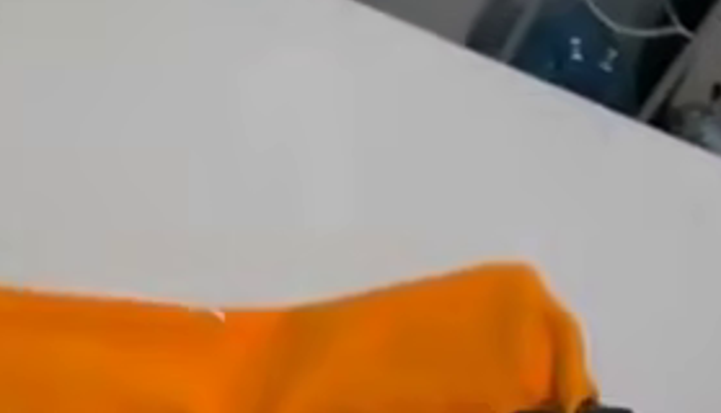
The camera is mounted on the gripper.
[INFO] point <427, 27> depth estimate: 165 centimetres.
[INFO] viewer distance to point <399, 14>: 164 centimetres.
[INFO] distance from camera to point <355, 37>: 53 centimetres.
